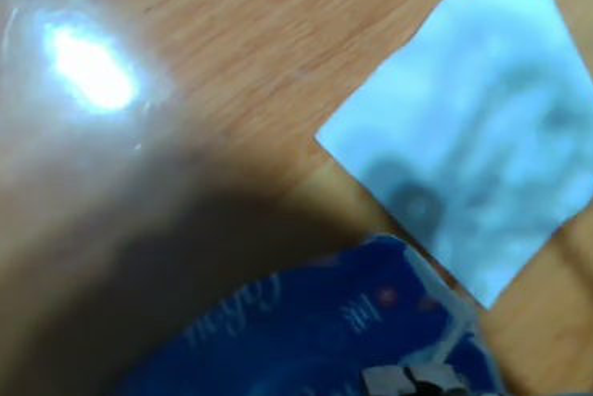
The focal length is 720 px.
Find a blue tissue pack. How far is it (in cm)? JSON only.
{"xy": [359, 310], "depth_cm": 29.0}
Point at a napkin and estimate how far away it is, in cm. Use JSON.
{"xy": [470, 133], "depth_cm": 32.6}
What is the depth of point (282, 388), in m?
0.28
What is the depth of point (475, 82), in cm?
32.4
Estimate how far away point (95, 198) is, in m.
0.29
